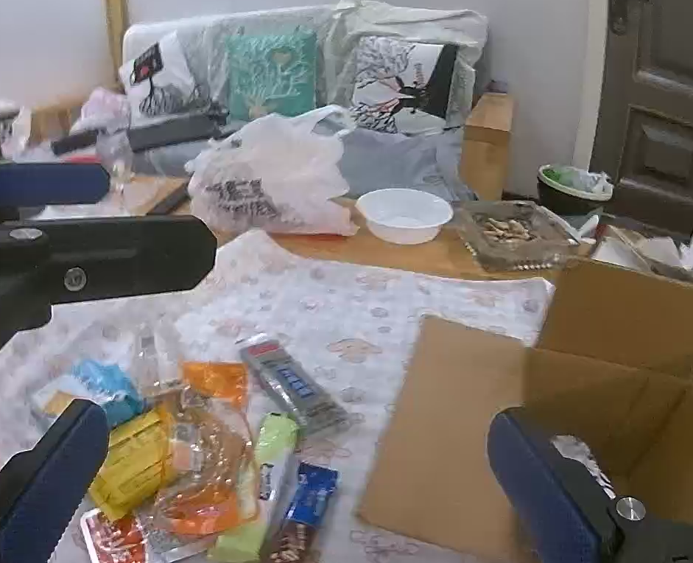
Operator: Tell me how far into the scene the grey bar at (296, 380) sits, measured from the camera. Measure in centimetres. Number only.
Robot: 39.6
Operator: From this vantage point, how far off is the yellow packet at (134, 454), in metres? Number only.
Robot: 0.305
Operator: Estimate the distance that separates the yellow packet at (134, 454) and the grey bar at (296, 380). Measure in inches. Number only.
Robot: 6.1
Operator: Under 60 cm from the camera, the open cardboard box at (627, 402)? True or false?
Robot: true
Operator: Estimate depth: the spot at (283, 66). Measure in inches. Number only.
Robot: 64.0
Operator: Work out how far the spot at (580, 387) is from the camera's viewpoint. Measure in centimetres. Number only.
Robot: 28.1
